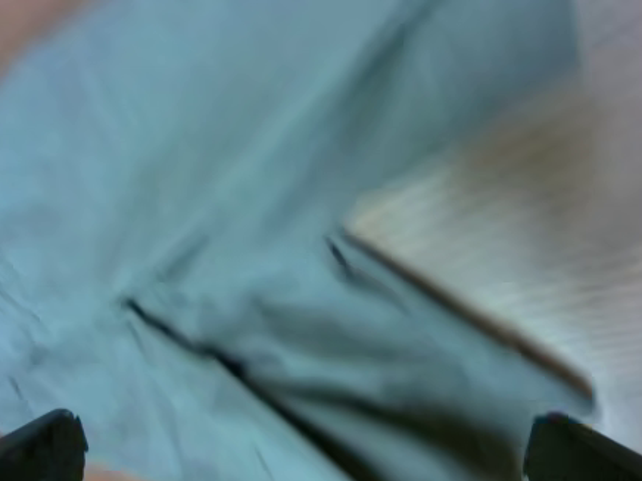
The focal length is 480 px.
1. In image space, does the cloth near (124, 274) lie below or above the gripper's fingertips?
The cloth near (124, 274) appears above the gripper's fingertips in the camera image.
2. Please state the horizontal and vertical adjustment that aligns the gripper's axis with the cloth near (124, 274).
It's 13.3 centimeters to the left and 8.1 centimeters down in the gripper's frame.
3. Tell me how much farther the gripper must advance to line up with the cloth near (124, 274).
Estimated 24.0 centimeters.
